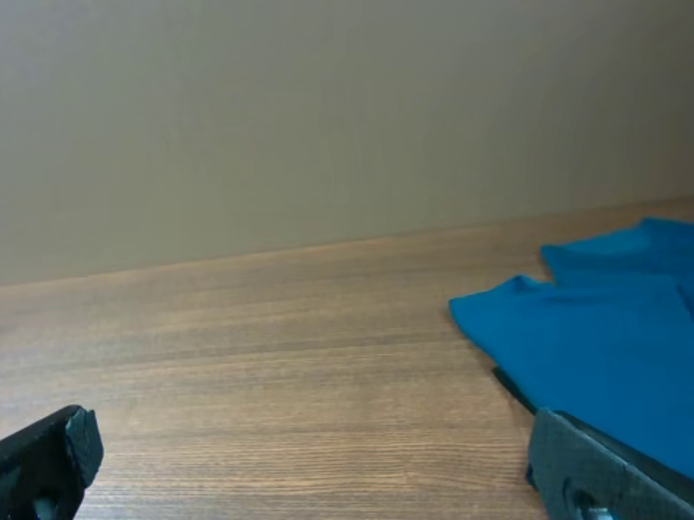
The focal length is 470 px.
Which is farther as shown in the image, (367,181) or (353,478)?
(367,181)

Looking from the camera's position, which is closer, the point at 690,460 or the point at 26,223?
the point at 690,460

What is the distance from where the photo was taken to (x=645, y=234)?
1.694 feet

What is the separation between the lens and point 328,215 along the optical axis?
0.621 meters

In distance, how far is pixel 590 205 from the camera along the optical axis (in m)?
0.603

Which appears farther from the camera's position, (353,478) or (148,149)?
(148,149)

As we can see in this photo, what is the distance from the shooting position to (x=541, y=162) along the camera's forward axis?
0.579m

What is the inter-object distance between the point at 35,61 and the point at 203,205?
10.37 inches

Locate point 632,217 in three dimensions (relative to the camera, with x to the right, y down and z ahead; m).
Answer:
(0.331, -0.050, 0.565)

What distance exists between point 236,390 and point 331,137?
12.78 inches

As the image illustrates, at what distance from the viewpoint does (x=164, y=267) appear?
2.142ft

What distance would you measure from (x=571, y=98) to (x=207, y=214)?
46.6cm

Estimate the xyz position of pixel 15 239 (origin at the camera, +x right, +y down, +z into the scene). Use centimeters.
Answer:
(-49.0, -3.1, 65.7)

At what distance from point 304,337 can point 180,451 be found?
0.154 meters

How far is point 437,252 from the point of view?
1.850ft

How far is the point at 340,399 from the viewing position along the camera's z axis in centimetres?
36.9

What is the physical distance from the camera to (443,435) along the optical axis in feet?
1.064

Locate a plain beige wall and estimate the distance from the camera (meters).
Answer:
[289, 116], 0.562 meters
